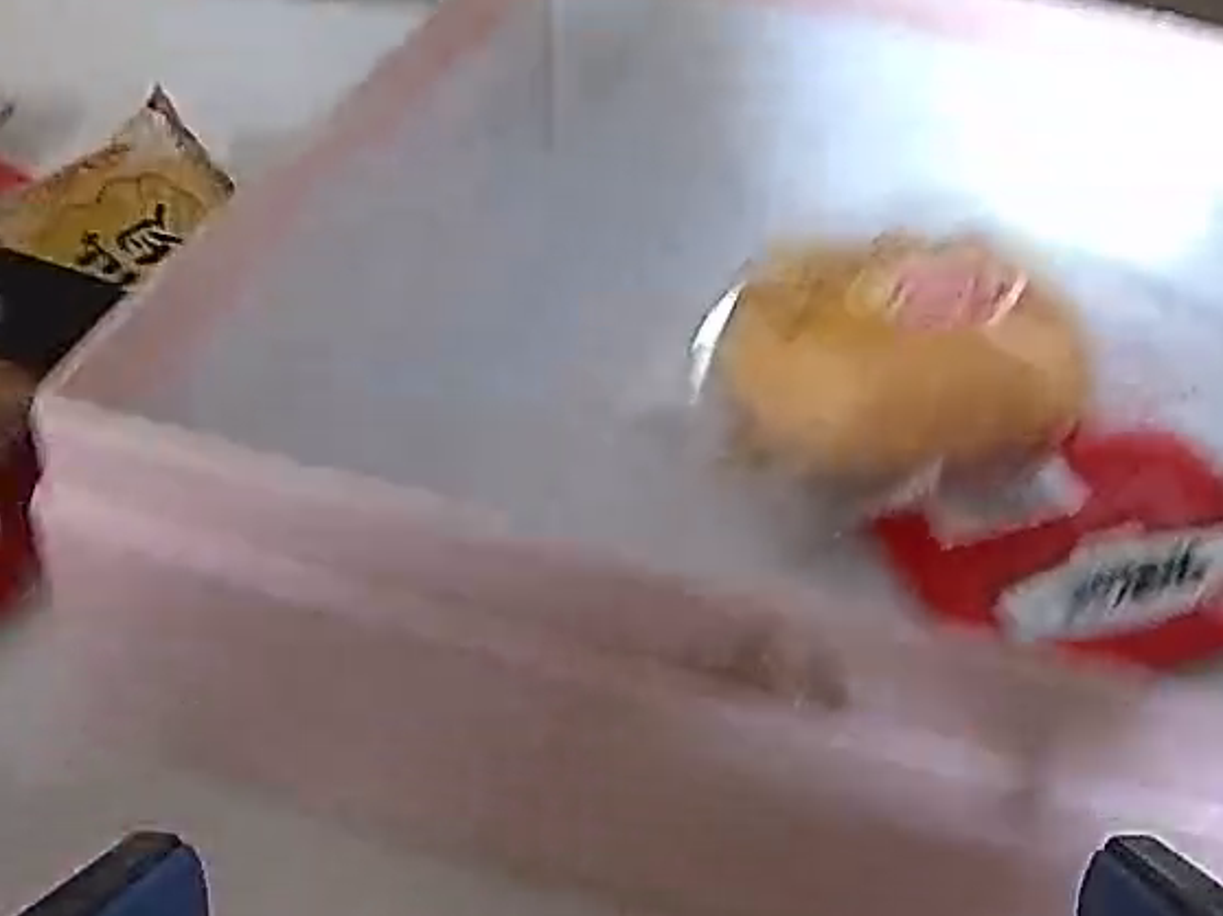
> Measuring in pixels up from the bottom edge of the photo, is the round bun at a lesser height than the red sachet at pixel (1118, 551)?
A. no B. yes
A
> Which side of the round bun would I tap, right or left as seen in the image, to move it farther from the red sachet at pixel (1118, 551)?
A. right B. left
A
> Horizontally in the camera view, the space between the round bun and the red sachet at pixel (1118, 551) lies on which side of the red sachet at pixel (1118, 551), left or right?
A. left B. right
A
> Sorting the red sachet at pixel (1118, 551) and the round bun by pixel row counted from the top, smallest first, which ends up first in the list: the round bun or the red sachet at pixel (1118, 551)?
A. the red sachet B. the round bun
B
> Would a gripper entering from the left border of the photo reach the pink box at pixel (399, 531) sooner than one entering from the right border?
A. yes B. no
A
